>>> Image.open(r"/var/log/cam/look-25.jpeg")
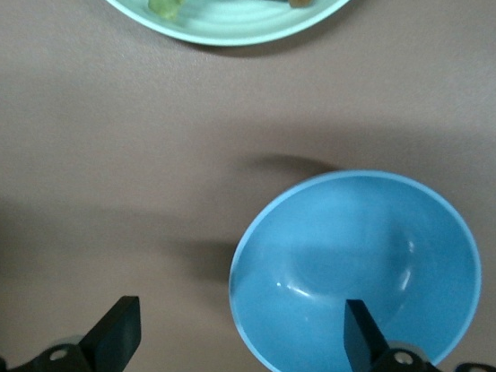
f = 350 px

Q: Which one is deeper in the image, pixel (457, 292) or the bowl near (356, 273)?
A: The bowl near (356, 273).
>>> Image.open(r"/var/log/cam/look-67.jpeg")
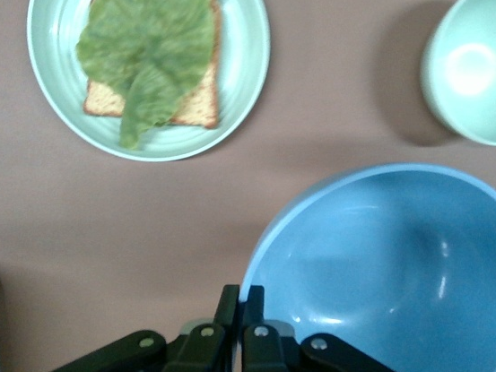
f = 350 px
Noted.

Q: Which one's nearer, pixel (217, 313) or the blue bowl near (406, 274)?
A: Pixel (217, 313).
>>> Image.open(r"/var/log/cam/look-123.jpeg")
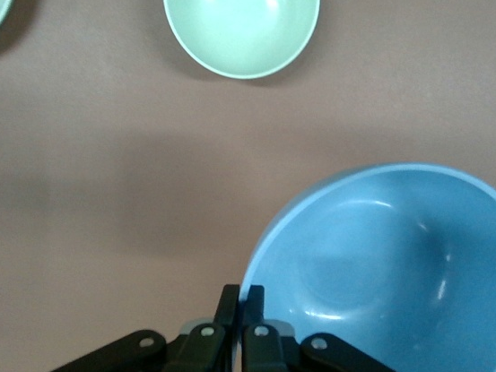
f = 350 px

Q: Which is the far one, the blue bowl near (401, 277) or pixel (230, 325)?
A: The blue bowl near (401, 277).
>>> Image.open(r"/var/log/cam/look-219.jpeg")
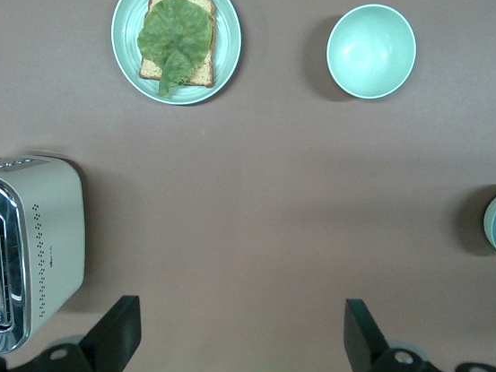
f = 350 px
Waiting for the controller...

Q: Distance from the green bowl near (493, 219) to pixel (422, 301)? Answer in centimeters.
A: 20.4 centimetres.
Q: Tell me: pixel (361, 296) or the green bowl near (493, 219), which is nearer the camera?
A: The green bowl near (493, 219).
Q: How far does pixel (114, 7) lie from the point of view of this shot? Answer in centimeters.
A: 55.6 centimetres.
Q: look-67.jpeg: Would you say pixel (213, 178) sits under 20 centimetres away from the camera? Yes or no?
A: No.
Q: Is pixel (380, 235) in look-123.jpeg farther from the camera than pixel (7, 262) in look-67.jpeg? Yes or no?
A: No.
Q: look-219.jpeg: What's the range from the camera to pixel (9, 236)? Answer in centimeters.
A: 44.9 centimetres.
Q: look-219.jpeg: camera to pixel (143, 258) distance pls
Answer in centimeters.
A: 64.2 centimetres.
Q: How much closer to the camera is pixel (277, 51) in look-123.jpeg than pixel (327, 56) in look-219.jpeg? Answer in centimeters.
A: 17.7 centimetres.
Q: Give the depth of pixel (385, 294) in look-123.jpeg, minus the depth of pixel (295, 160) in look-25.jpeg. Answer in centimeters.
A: -3.2 centimetres.
